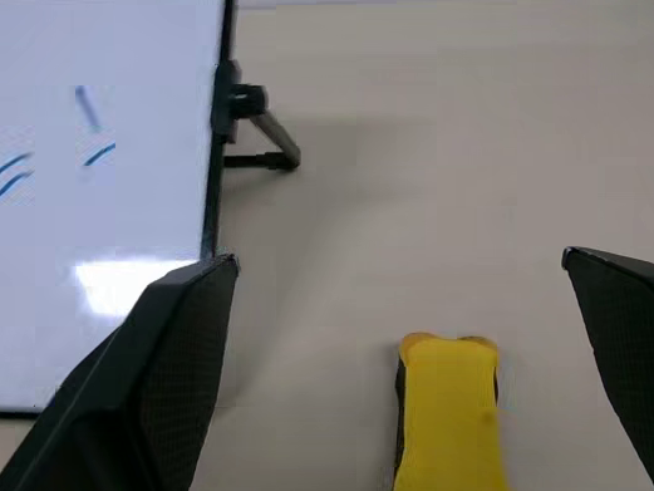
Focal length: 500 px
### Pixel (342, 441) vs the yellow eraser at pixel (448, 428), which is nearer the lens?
yellow eraser at pixel (448, 428)

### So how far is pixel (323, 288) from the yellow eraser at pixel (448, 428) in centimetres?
9.7

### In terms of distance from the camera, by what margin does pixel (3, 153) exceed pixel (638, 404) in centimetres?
13.9

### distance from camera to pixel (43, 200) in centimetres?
21.0

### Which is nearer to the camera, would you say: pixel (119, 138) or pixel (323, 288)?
pixel (119, 138)

